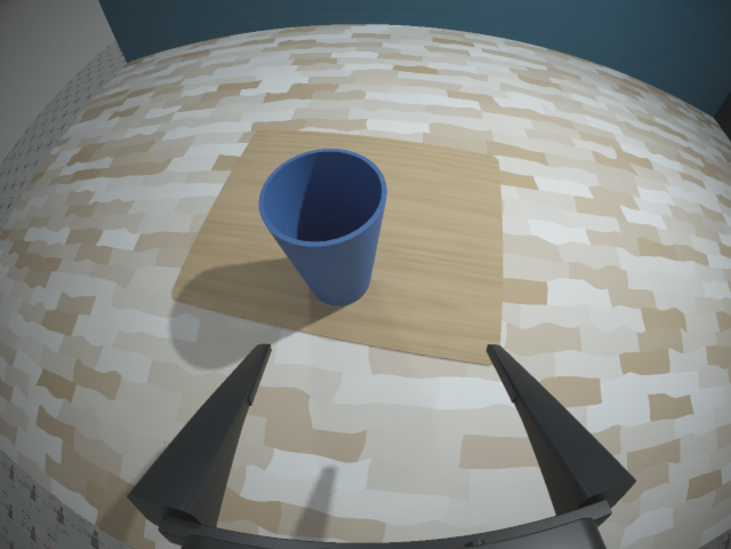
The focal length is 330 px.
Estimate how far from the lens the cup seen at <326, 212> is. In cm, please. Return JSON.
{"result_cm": 25.4}
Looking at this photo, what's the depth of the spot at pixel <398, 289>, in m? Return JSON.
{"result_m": 0.284}
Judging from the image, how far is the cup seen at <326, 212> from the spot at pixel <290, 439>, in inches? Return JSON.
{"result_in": 7.1}
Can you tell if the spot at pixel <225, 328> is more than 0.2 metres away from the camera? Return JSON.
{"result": true}
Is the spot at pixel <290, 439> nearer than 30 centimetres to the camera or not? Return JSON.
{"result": true}
